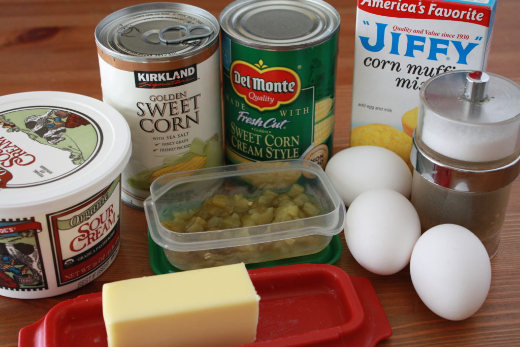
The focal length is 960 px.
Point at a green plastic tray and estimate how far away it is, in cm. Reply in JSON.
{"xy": [315, 257], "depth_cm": 59.8}
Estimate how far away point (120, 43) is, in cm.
59.9
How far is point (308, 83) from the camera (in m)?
0.604
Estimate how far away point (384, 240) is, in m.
0.560
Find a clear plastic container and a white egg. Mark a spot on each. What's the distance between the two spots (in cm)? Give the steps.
Clear plastic container: pixel (242, 237), depth ~ 57.3 cm
White egg: pixel (450, 271), depth ~ 53.6 cm
Offset in the image plane ~ 11.8 cm
Depth offset = 57.3 - 53.6 = 3.7 cm
Distance = sqrt(offset in the image plane**2 + depth offset**2) = sqrt(11.8**2 + 3.7**2) = 12.4 cm
